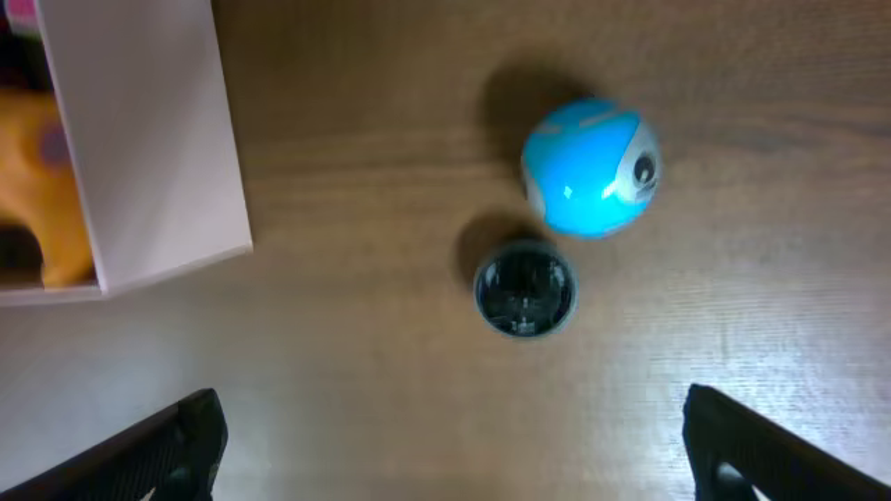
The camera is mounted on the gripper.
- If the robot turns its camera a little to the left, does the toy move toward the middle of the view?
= yes
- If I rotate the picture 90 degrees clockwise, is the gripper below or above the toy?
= below
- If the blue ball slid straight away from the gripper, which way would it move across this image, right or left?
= right
